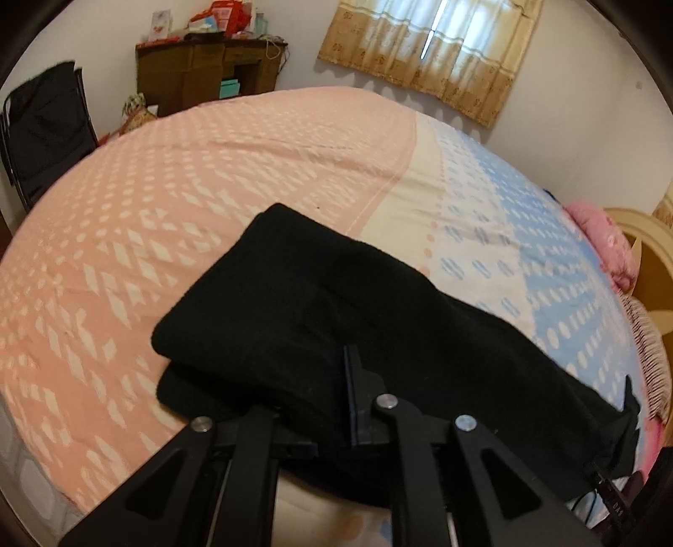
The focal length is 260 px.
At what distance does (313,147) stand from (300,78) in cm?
220.2

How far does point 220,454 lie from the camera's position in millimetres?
60

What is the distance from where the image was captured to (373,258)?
14.6 centimetres

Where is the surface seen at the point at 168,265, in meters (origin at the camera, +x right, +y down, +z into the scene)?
(-0.095, -0.012, 0.132)

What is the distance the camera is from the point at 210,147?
0.23 metres

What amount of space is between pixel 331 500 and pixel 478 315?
0.16m

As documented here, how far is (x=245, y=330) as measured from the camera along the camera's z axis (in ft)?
0.33

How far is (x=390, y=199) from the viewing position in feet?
0.89

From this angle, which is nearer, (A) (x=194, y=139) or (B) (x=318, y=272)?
(B) (x=318, y=272)

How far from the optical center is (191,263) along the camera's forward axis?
0.452 ft

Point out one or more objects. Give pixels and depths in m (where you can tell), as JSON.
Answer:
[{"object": "black pants", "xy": [337, 316], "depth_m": 0.127}, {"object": "curtained window", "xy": [429, 55]}, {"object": "bed", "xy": [168, 211], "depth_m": 0.157}]

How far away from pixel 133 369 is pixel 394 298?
0.461 ft

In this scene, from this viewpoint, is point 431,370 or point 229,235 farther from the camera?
point 229,235

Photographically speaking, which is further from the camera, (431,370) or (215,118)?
(215,118)

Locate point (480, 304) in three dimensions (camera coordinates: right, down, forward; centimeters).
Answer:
(13.4, 1.6, 19.9)

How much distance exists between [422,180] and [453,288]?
0.21 m

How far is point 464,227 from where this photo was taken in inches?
11.36

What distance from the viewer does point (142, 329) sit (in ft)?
0.34
